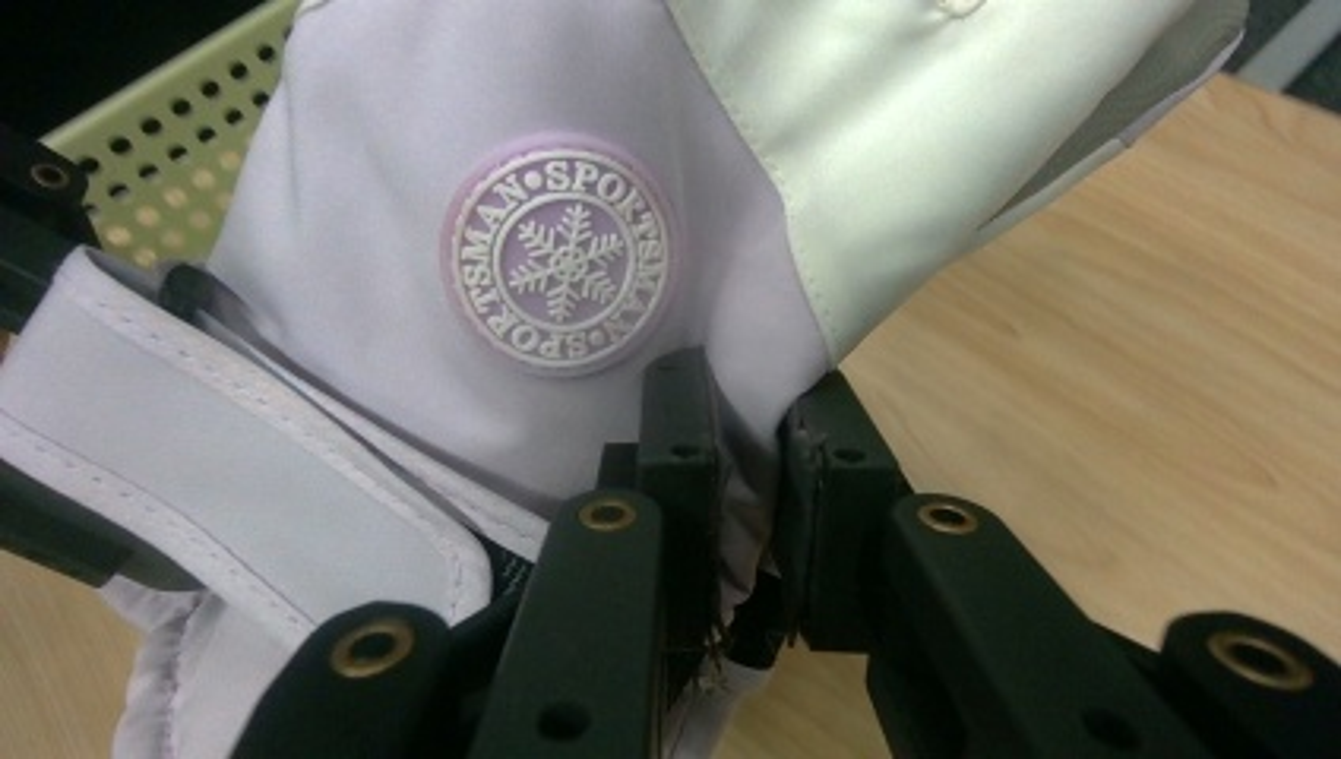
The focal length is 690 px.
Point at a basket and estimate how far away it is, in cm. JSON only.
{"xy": [156, 143], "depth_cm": 31.4}
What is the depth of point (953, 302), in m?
0.289
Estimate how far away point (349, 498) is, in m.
0.094
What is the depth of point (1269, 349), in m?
0.263
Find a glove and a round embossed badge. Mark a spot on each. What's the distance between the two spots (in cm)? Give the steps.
Glove: at (574, 185), depth ≈ 8.8 cm
Round embossed badge: at (555, 241), depth ≈ 9.0 cm
Offset in the image plane ≈ 0.7 cm
Depth offset = 9.0 - 8.8 = 0.2 cm
Total distance = sqrt(offset in the image plane^2 + depth offset^2) = sqrt(0.7^2 + 0.2^2) = 0.7 cm
